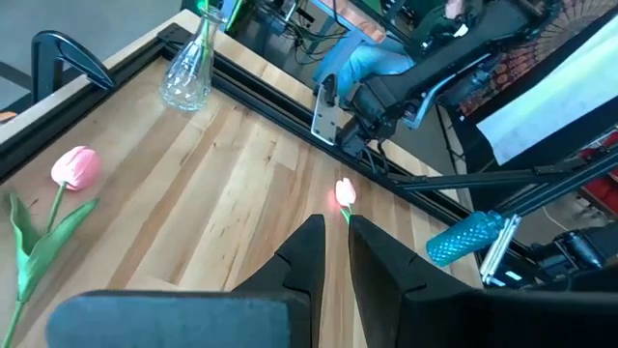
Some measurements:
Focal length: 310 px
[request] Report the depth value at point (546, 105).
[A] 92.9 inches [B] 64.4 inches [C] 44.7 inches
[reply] [A] 92.9 inches
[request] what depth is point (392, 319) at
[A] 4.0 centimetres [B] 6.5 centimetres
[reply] [B] 6.5 centimetres
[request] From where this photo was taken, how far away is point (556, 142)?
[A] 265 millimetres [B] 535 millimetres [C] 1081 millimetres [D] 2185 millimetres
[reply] [D] 2185 millimetres
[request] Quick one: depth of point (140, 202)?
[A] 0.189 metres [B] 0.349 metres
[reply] [B] 0.349 metres
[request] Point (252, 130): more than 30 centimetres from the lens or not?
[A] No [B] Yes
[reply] [B] Yes
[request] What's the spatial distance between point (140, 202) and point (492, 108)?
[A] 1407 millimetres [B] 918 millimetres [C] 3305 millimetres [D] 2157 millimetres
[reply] [C] 3305 millimetres
